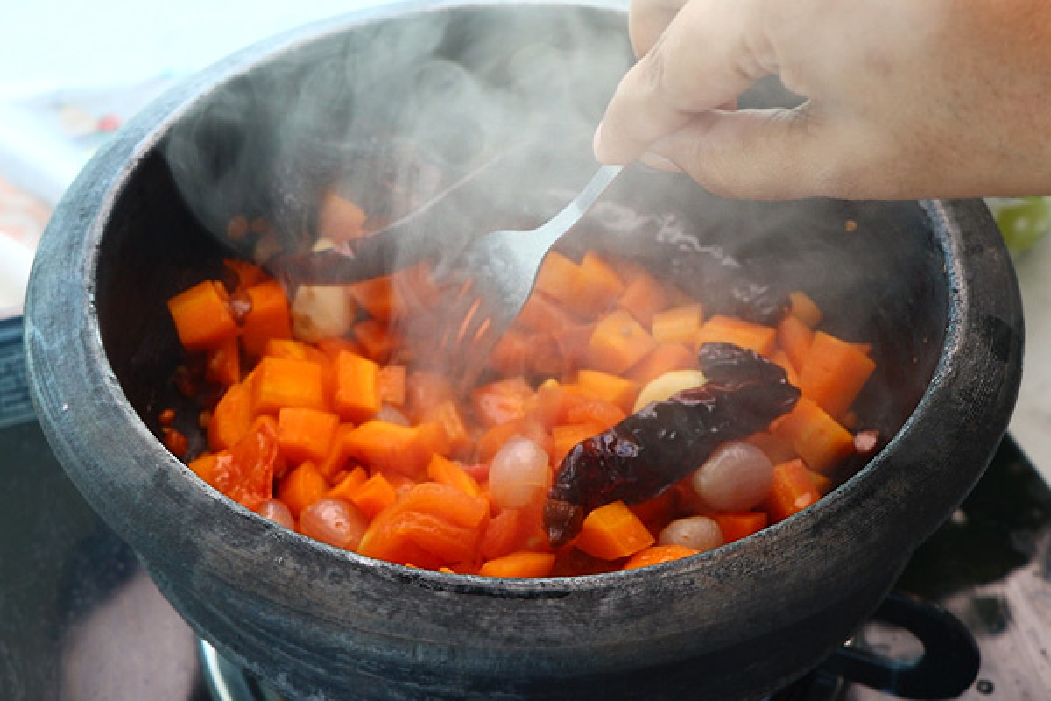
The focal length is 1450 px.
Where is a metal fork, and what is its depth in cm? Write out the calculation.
Position in the image: (503, 279)
Edge pixels: (442, 351), (606, 165)
Size in pixels = √((606 − 442)² + (351 − 165)²) = 248 px
True size ≈ 7.0 cm
Depth = focal length × true size / size in pixels = 1450 × 7.0 / 248 = 40.9 cm
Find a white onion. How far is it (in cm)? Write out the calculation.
Position in the image: (734, 477)
Edge pixels: (696, 491), (771, 465)
Size in pixels = √((771 − 696)² + (491 − 465)²) = 79 px
True size ≈ 2.0 cm
Depth = focal length × true size / size in pixels = 1450 × 2.0 / 79 = 36.7 cm
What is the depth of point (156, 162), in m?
0.381
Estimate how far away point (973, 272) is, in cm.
35.0
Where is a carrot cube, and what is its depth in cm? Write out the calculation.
Position in the image: (613, 533)
Edge pixels: (577, 537), (650, 533)
Size in pixels = √((650 − 577)² + (537 − 533)²) = 73 px
True size ≈ 1.8 cm
Depth = focal length × true size / size in pixels = 1450 × 1.8 / 73 = 35.8 cm
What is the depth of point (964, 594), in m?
0.443
